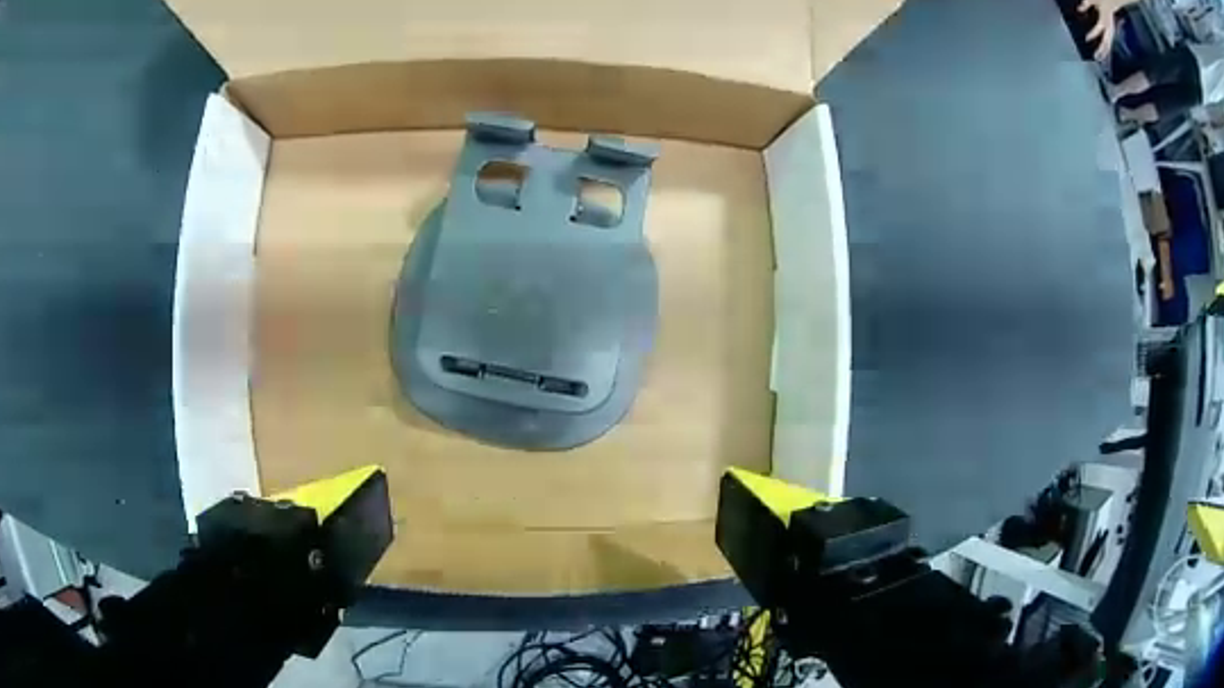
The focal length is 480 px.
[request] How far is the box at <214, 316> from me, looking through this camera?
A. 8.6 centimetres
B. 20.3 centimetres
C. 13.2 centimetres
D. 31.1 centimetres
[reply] C
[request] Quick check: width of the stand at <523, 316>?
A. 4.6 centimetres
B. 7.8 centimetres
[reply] B
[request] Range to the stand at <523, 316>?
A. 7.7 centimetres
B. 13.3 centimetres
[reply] B
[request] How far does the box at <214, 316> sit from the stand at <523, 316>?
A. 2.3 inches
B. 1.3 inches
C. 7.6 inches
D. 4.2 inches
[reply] D
